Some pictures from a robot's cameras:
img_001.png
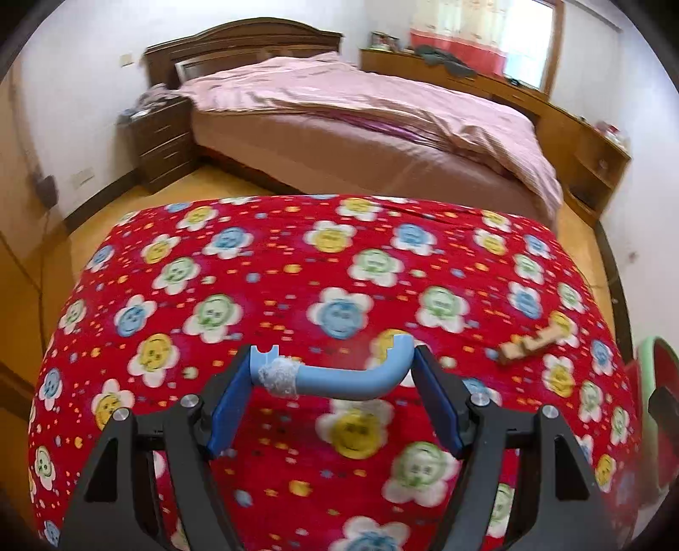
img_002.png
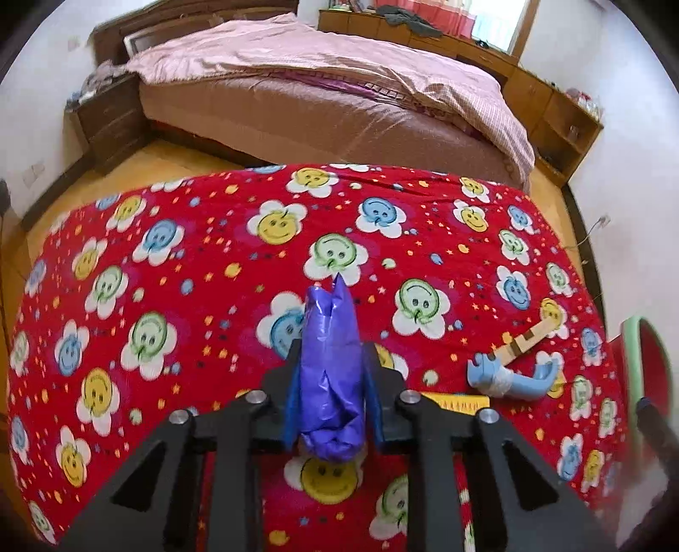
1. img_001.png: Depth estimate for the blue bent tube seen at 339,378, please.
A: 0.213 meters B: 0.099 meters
B
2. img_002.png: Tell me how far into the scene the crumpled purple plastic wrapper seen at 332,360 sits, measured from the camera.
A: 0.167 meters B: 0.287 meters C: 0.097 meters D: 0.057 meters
C
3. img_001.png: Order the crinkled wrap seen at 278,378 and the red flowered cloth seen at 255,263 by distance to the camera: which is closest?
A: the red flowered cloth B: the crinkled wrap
B
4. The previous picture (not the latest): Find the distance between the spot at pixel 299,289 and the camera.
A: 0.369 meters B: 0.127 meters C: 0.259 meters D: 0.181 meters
D
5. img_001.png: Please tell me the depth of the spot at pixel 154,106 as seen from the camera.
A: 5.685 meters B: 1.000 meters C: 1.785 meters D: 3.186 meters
B
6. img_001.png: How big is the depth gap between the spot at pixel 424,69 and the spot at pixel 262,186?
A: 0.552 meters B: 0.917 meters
B
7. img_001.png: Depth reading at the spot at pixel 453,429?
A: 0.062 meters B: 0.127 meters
A
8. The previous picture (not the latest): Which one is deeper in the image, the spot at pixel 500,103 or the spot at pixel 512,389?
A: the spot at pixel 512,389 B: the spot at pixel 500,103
B
